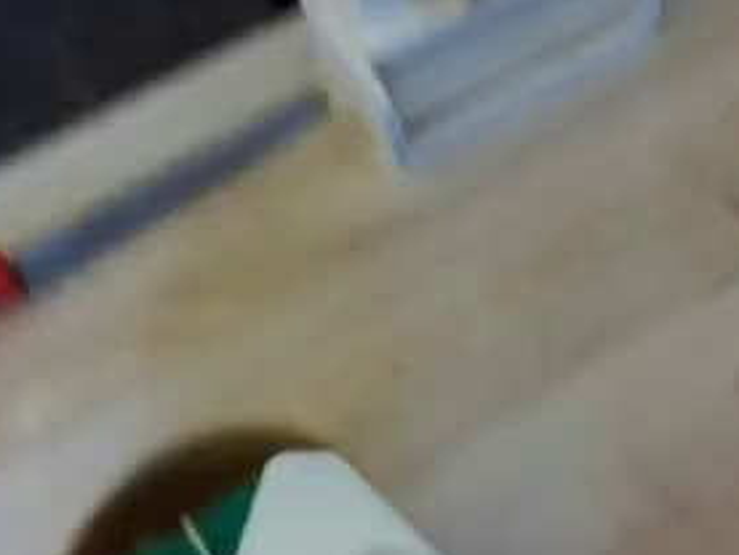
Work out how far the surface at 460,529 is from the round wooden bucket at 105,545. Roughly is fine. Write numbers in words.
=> one hundred fifty-nine millimetres
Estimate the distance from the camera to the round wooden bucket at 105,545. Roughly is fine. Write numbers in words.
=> three hundred ninety-four millimetres
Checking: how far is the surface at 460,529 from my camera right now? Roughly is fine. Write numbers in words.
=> four hundred fifty-seven millimetres
